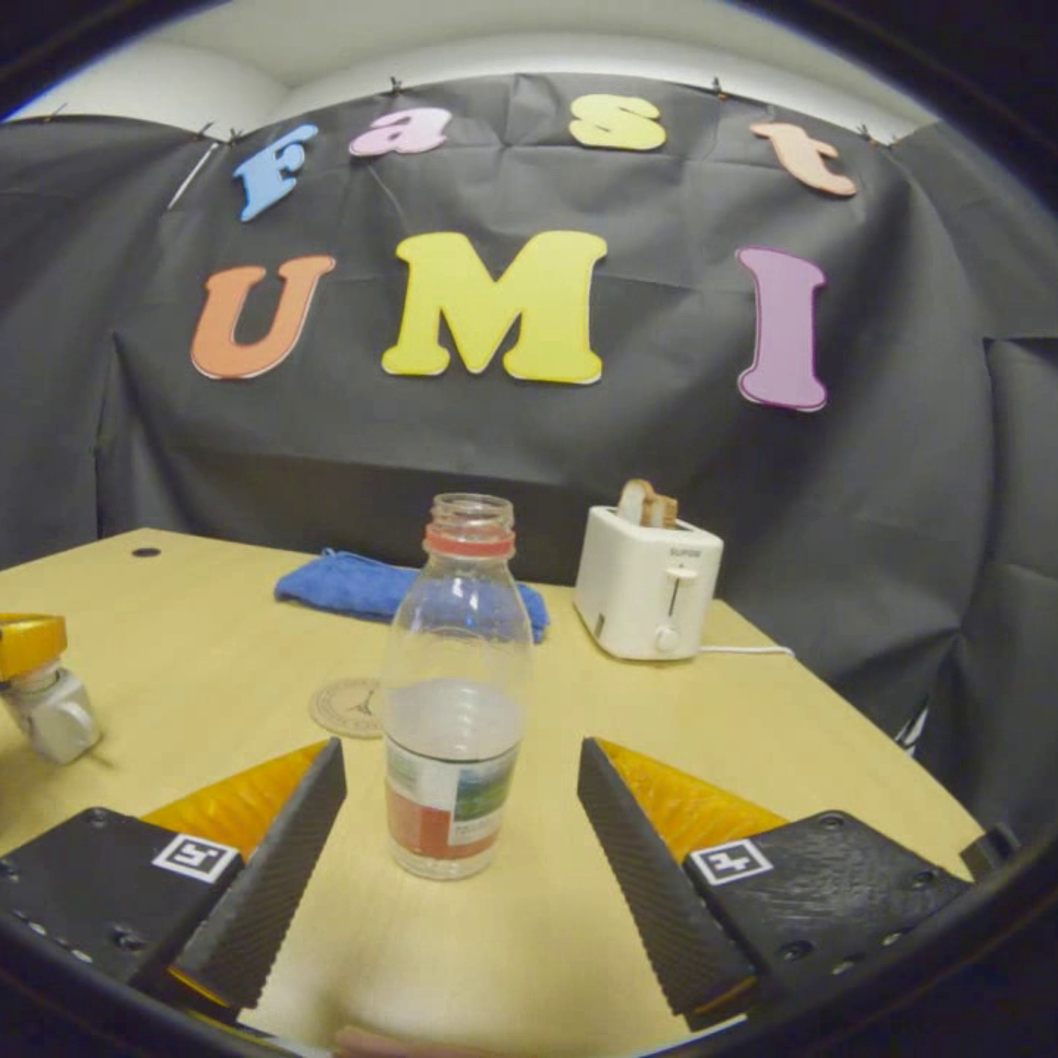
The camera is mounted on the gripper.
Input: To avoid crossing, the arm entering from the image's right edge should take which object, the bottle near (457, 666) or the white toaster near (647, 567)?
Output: the white toaster
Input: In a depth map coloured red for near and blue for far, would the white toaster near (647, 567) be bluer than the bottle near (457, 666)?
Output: yes
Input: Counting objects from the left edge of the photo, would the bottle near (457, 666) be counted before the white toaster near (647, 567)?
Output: yes
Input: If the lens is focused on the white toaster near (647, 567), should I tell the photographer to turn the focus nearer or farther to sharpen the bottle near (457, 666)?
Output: nearer
